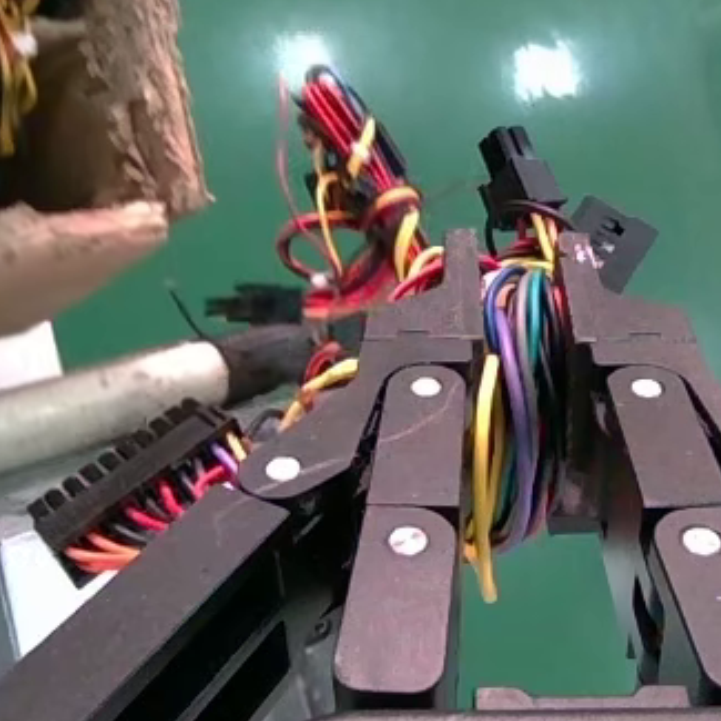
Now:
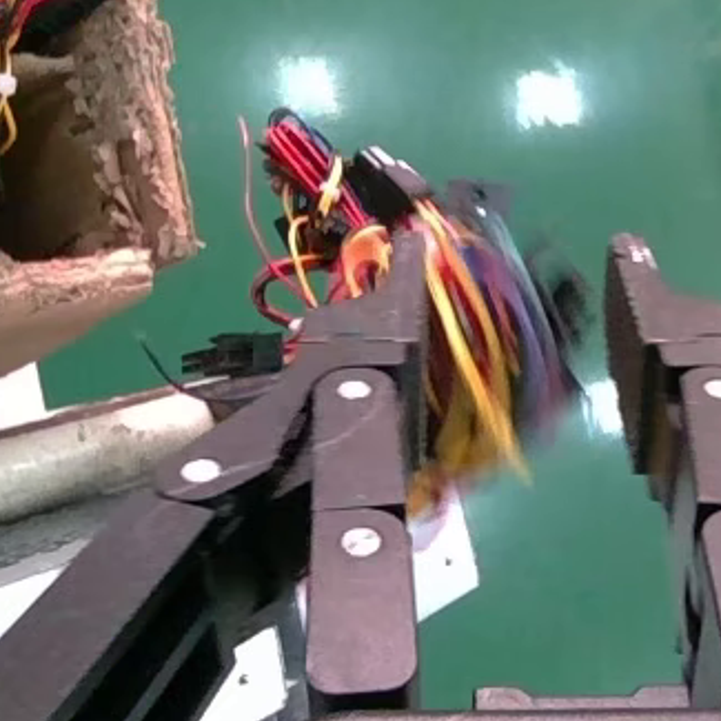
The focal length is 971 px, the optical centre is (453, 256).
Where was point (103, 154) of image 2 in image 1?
[116, 113]
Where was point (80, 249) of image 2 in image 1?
[98, 202]
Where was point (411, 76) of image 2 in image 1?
[408, 49]
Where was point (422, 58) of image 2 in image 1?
[419, 31]
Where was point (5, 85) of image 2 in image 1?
[25, 46]
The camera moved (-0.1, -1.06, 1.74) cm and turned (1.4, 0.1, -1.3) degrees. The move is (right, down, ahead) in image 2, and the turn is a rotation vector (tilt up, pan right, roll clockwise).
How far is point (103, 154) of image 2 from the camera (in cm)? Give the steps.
Match in image 1: (116, 113)
Lens distortion: small
Without the rotation = (116, 113) rotated by (-1.4, -0.1, 1.3) degrees = (118, 129)
Parallax in y = 129 − 154 = -25 px
Pixels from centre = 129 − 256 = -127 px
Depth = (focal length × move down − pixels from centre × move ahead) ÷ parallax = (971 × (-1.06) − (-127) × 1.74) ÷ (-25) = (-1029.26 − (-220.98)) ÷ (-25) = -808.28 ÷ (-25) = 32.3 cm
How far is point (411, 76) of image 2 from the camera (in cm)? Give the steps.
Match in image 1: (408, 49)
Lens distortion: small
Without the rotation = (408, 49) rotated by (-1.4, -0.1, 1.3) degrees = (411, 73)
Parallax in y = 73 − 76 = -3 px, too small to triangulate
Depth ≈ 186.2 cm
